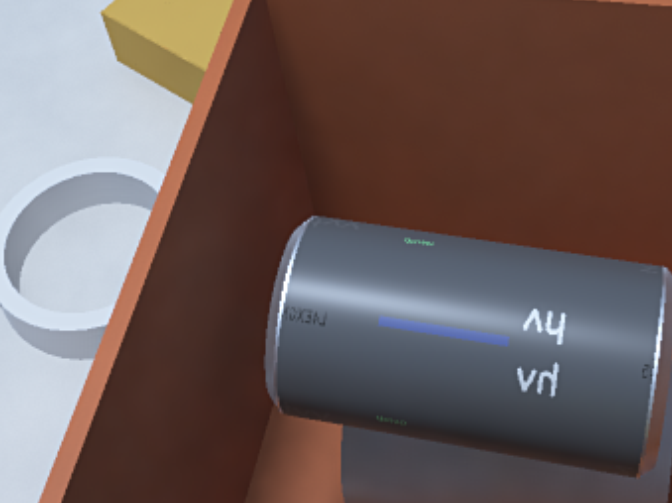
spatial distance the can at x=474, y=343 to pixel x=496, y=323: 0.009 m
spatial distance pixel x=643, y=98 to pixel x=125, y=22: 0.281 m
spatial distance pixel x=536, y=111 to pixel x=46, y=412: 0.244 m
spatial distance pixel x=179, y=48 to pixel x=127, y=0: 0.046 m
pixel x=496, y=323 camera range: 0.429 m
front-most of the can at x=474, y=343, pixel x=46, y=412: The can at x=474, y=343
